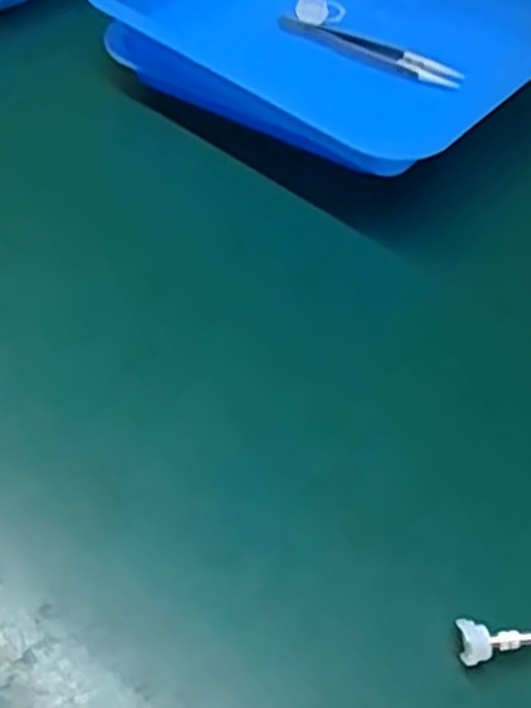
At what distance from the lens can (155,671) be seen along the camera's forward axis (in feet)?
1.132

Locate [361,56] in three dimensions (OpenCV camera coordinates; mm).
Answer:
(62, -190, 580)

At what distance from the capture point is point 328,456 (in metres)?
0.417

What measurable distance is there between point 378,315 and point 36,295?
18.8 centimetres

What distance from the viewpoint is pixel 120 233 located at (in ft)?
1.662

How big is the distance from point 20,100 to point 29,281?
0.156 meters

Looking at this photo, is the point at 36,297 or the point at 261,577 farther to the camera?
the point at 36,297

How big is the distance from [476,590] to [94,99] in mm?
396

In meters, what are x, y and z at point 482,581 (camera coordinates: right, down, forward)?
(0.095, 0.099, 0.374)

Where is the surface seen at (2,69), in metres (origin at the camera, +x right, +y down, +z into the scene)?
(-0.176, -0.189, 0.609)

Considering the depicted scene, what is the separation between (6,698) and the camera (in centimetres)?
33.2

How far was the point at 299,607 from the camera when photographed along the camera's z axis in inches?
14.34

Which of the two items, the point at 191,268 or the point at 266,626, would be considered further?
the point at 191,268

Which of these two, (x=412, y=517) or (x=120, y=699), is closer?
(x=120, y=699)

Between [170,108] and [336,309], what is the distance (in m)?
0.190

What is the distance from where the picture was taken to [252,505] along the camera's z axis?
0.394 metres

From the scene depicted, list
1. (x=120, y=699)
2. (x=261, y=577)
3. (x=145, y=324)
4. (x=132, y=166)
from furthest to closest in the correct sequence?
(x=132, y=166) → (x=145, y=324) → (x=261, y=577) → (x=120, y=699)

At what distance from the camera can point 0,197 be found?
20.91 inches

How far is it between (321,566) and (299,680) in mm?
52

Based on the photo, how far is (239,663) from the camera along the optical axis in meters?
0.349

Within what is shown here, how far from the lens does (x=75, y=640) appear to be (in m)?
0.351

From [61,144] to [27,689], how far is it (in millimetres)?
340

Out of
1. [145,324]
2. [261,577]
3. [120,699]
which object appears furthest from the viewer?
[145,324]
